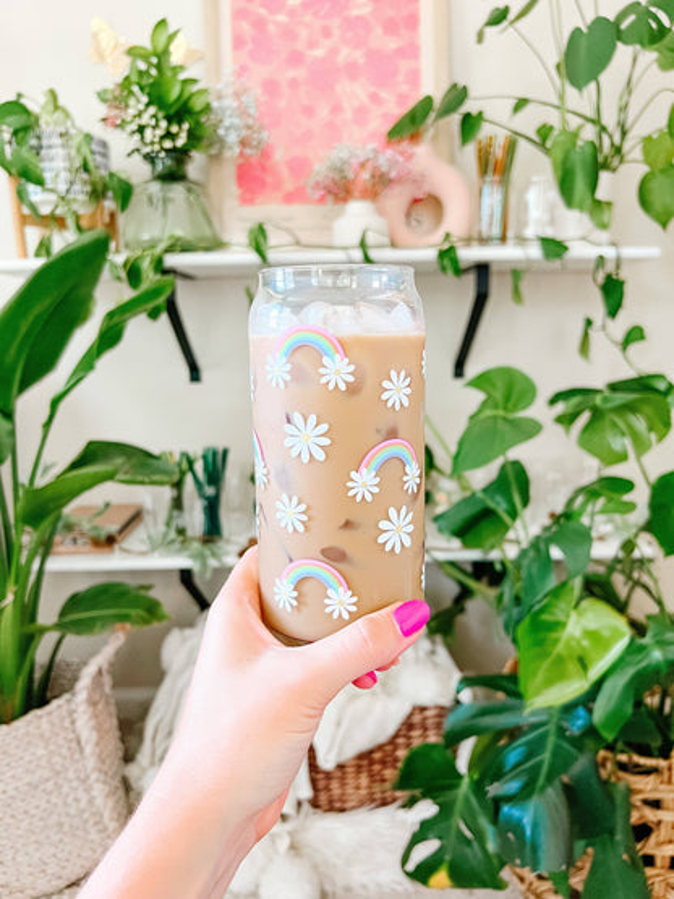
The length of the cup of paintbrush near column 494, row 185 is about 0.19 m.
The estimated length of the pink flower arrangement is 0.19 m.
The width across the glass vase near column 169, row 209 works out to 0.18 m.
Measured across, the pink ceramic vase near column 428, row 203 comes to 0.17 m.
